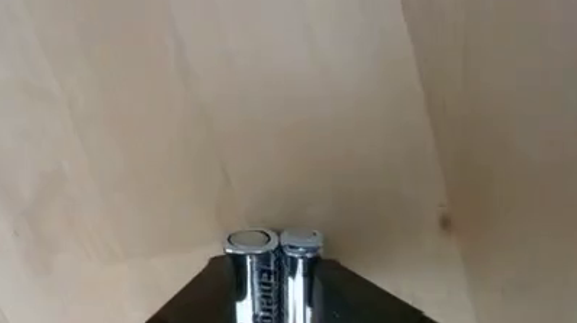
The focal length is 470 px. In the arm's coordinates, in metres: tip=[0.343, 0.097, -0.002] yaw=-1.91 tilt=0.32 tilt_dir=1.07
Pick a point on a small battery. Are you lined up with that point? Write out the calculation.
Small battery: pixel (300, 241)
Where the gripper would land: (285, 276)
Gap right in the picture ≈ 0.003 m
Gap up in the picture ≈ 0.009 m
Picture right, in the arm's axes = (cos(yaw), sin(yaw)) = (cos(-1.91), sin(-1.91)) = (-0.333, -0.943)
Picture up, in the arm's axes = (-sin(yaw), cos(yaw)) = (0.943, -0.333)
Move = gap right × picture right + gap up × picture up = 0.003 × (-0.333, -0.943) + 0.009 × (0.943, -0.333) = (0.007, -0.006) m
New position = tip + move = (0.343, 0.097) + (0.007, -0.006) = (0.350, 0.091) m
Length of the move = √(0.007² + (-0.006)²) = 0.009 m
Lined up (within 0.02 m)? 0.009 < 0.02, so yes
